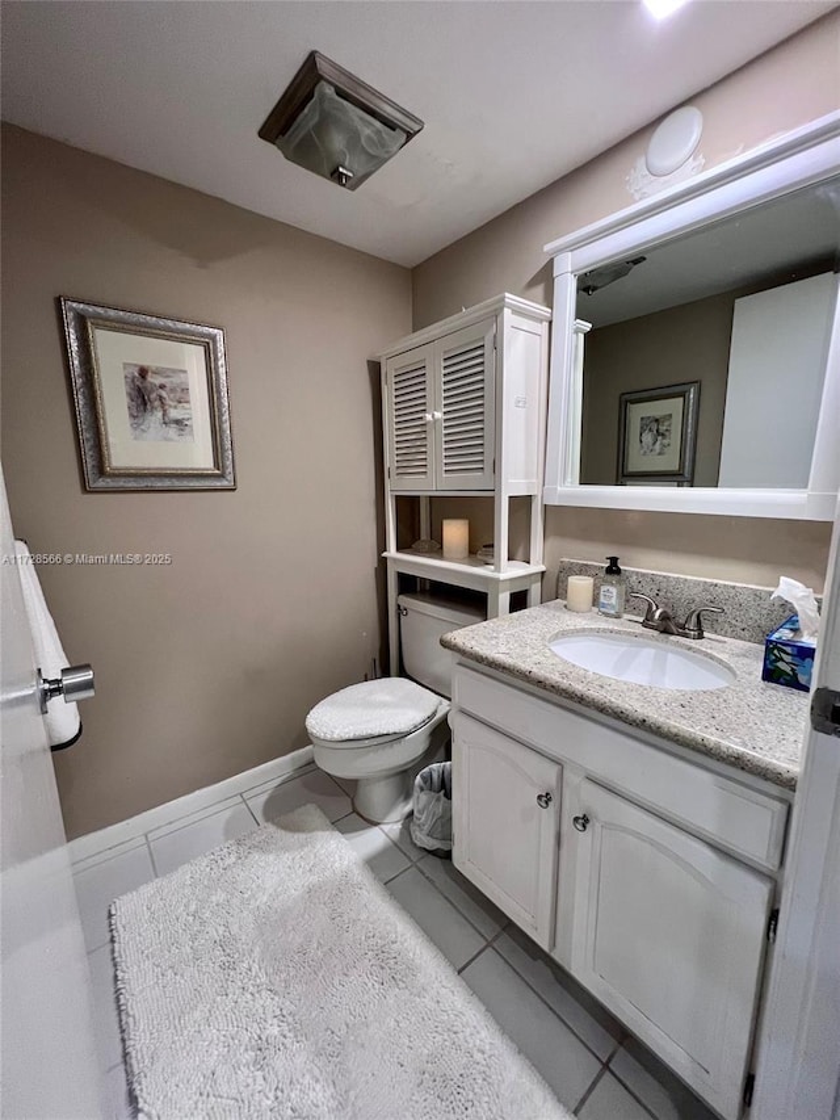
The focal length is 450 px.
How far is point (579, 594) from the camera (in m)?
1.408
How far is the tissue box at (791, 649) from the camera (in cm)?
90.9
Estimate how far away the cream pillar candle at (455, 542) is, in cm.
179.9
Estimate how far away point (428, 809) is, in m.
1.479
